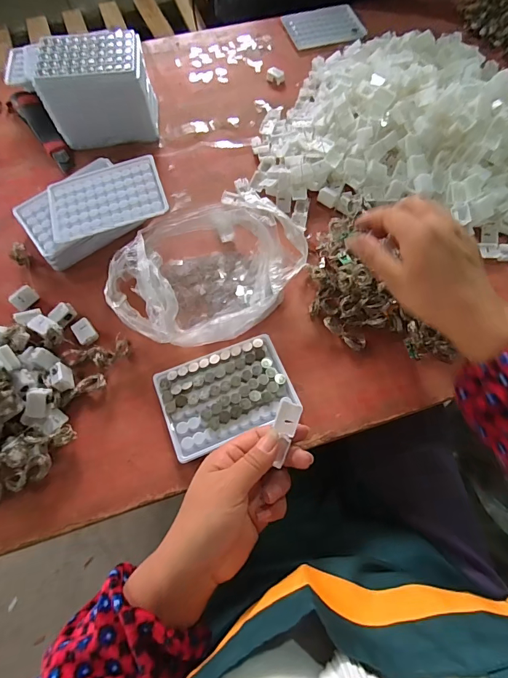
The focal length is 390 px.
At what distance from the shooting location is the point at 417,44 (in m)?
0.57

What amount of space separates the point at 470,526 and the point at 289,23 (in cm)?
81.9

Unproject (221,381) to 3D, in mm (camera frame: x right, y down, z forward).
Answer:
(-33, 44, 398)

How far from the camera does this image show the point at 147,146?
567 millimetres

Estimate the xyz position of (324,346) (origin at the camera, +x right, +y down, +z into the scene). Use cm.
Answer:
(7.8, 0.8, 42.9)

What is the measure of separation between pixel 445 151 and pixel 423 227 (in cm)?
26.4

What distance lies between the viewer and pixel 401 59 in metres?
0.55

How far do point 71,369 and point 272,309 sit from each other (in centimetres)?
22.7

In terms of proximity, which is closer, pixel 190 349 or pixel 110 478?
pixel 110 478

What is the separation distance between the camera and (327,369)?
418mm

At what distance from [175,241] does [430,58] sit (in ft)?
1.57

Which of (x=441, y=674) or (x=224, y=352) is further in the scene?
(x=224, y=352)

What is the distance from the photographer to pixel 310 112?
561mm

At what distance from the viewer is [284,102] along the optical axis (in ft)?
1.98

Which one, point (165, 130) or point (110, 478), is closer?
point (110, 478)

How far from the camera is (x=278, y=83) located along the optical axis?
0.62 m

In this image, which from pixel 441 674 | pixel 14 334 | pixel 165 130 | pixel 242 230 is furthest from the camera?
pixel 165 130

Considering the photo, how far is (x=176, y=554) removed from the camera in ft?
0.90

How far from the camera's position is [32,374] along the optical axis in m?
0.39

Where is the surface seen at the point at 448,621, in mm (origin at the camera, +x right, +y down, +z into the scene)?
(125, 181, 251)

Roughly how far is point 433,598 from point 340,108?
556mm

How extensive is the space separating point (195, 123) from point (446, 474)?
58.5 centimetres

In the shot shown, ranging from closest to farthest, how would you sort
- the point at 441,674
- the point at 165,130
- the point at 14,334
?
the point at 441,674
the point at 14,334
the point at 165,130
